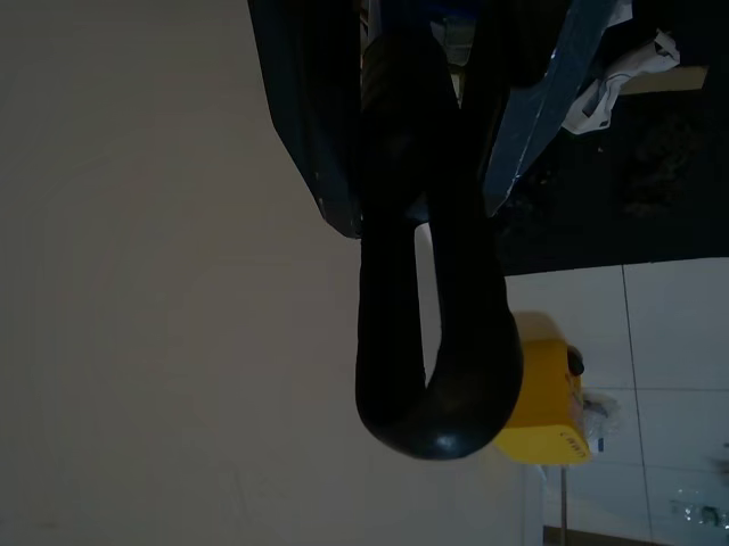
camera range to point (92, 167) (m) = 0.393
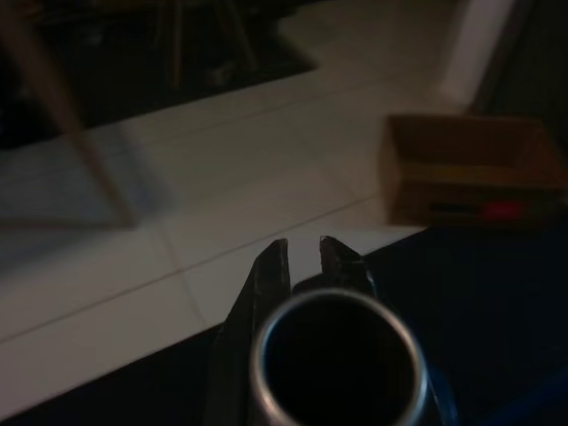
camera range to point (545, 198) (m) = 1.049
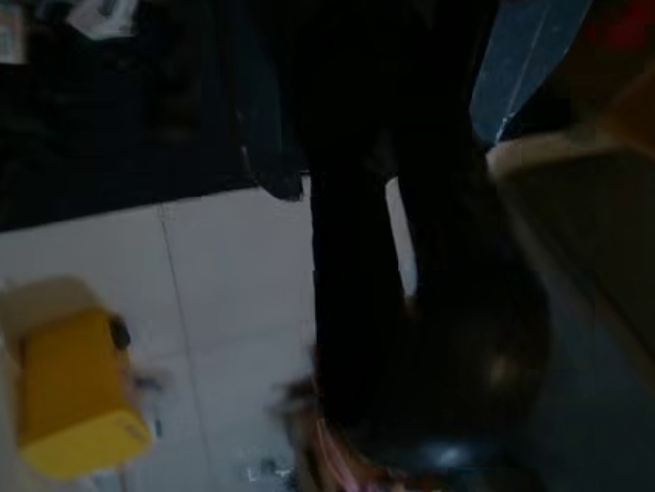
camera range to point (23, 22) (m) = 0.770
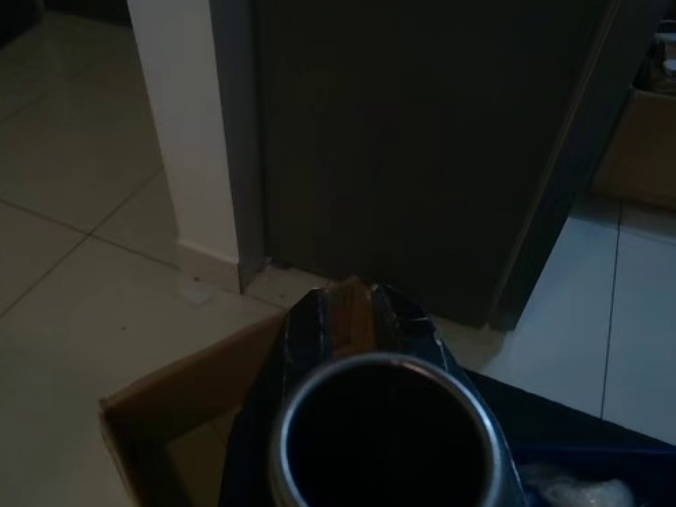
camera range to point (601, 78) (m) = 0.677
